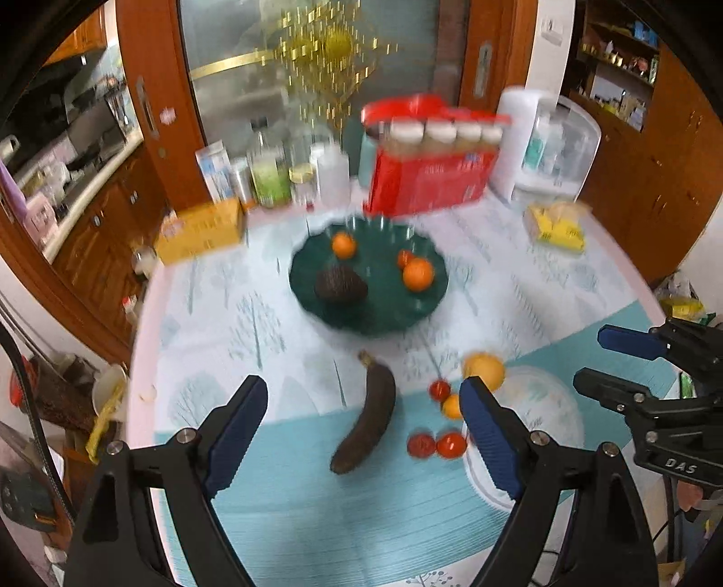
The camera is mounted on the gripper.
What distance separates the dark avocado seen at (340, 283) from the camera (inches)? 14.0
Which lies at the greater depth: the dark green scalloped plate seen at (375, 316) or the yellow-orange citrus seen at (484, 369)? dark green scalloped plate
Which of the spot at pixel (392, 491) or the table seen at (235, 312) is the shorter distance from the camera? spot at pixel (392, 491)
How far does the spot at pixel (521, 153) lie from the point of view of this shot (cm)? 43.8
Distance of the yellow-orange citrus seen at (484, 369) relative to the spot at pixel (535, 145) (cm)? 57.5
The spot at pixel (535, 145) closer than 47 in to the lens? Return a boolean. true
